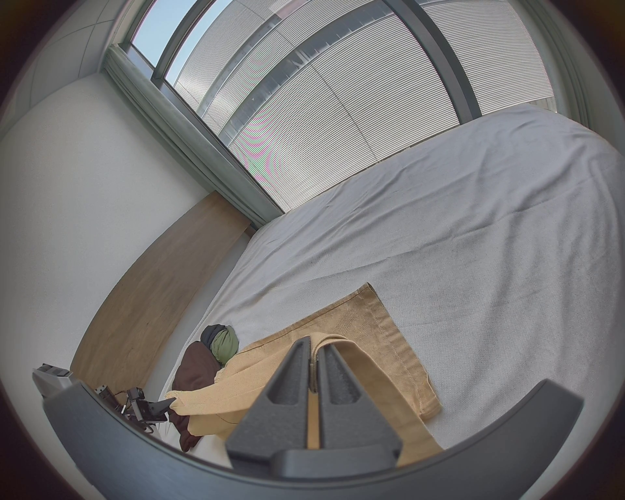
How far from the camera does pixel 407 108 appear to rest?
661 millimetres

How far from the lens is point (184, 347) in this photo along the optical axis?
2.061 ft

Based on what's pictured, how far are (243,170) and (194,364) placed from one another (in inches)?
46.63

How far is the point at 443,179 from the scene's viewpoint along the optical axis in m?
0.377

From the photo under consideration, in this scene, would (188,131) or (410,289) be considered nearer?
(410,289)

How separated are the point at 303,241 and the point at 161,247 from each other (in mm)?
849

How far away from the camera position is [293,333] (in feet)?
1.148

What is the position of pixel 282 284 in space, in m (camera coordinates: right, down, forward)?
(-0.095, 0.110, 0.523)

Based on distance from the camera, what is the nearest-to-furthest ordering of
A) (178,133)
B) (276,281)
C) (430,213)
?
(430,213) < (276,281) < (178,133)

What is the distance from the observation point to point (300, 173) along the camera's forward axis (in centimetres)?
107.2

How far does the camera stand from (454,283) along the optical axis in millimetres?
210

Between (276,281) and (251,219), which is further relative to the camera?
(251,219)

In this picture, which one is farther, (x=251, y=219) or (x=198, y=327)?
(x=251, y=219)

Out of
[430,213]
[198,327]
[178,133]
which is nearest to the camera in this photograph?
[430,213]

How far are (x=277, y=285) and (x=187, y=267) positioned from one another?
71.2 centimetres

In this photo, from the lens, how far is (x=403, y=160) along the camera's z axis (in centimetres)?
62.4

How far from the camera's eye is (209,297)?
0.916 metres

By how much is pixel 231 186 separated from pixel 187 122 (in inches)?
22.44

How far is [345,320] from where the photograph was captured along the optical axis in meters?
0.288

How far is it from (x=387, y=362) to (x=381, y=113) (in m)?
1.074

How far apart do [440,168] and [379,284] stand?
0.436m

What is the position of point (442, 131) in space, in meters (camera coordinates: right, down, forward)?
(0.739, -0.670, 0.678)

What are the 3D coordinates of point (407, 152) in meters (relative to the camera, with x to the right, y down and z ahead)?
(0.446, -0.455, 0.659)
